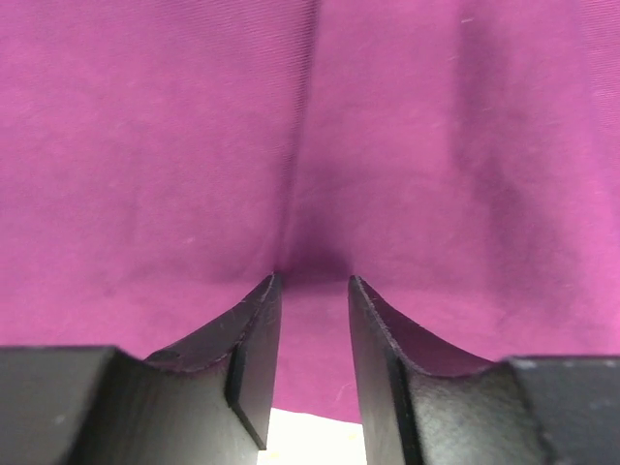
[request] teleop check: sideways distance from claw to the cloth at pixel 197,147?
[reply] Left by 4.2 centimeters
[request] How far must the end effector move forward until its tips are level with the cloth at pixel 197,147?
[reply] 3.1 centimeters
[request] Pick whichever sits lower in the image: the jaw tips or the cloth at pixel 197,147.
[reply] The jaw tips
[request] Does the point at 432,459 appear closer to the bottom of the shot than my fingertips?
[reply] Yes
